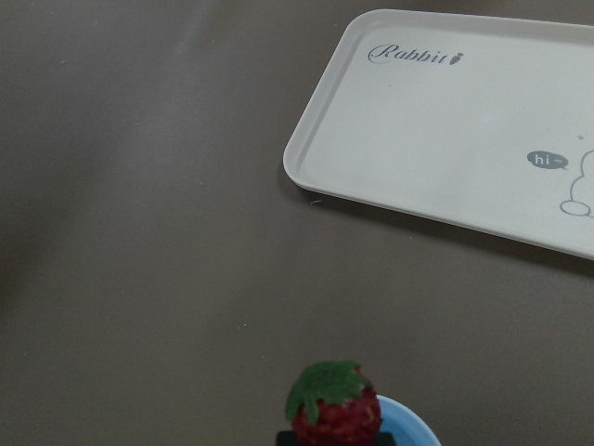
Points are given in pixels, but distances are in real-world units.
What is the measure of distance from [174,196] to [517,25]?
1.159 feet

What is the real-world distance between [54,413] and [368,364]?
0.765ft

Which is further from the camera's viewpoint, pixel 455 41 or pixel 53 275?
pixel 455 41

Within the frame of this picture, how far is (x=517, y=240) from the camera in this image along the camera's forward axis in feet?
0.985

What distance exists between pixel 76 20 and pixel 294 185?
1.401 feet

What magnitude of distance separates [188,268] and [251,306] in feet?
0.216

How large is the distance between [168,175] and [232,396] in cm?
21.2

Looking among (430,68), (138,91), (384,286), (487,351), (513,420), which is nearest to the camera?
(513,420)

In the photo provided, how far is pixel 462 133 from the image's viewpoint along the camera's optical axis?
358 millimetres

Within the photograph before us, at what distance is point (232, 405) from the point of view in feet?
0.960

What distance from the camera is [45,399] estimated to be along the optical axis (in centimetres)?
32.3

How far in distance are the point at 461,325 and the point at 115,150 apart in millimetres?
359

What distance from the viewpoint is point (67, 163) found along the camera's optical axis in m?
0.442

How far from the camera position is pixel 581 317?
27.4 centimetres

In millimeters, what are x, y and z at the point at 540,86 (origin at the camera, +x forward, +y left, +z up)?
(364, -206, 115)

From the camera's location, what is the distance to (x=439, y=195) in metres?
0.335

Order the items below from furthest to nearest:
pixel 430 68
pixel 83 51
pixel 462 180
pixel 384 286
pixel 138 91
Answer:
1. pixel 83 51
2. pixel 138 91
3. pixel 430 68
4. pixel 462 180
5. pixel 384 286

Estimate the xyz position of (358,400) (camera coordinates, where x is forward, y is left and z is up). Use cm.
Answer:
(13.0, -1.8, -5.4)

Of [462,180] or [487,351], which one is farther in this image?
[462,180]

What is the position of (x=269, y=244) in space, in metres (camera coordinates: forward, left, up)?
(0.347, 0.023, -0.019)

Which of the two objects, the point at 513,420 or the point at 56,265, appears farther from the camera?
the point at 56,265

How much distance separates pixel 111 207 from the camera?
401mm

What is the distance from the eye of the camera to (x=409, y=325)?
0.294m
